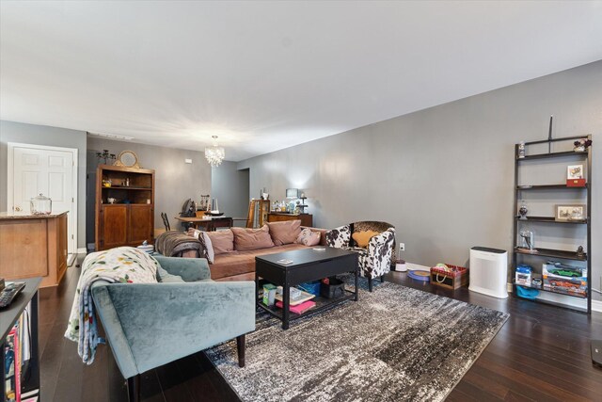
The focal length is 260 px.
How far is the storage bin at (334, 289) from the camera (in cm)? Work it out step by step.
Edge pixels: (319, 287), (344, 287)
Real size: about 28.7 cm
Size in pixels = 344 - 319 = 25 px
Distance from the camera = focal length * real size / size in pixels = 260 * 28.7 / 25 = 298.5 cm
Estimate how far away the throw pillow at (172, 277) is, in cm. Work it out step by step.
Edge pixels: (157, 268), (185, 281)
Real size: about 25.7 cm
Size in pixels = sqrt((185 - 157)^2 + (281 - 268)^2) = 31 px
Distance from the camera = focal length * real size / size in pixels = 260 * 25.7 / 31 = 215.5 cm
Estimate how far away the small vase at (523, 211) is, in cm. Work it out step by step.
Edge pixels: (523, 200), (521, 219)
Real size: about 23.6 cm
Size in pixels = sqrt((523 - 521)^2 + (219 - 200)^2) = 19 px
Distance from the camera = focal length * real size / size in pixels = 260 * 23.6 / 19 = 322.9 cm
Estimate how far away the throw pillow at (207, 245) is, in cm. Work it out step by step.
Edge pixels: (200, 231), (213, 263)
Real size: about 40.6 cm
Size in pixels = sqrt((213 - 200)^2 + (263 - 231)^2) = 35 px
Distance from the camera = focal length * real size / size in pixels = 260 * 40.6 / 35 = 301.6 cm
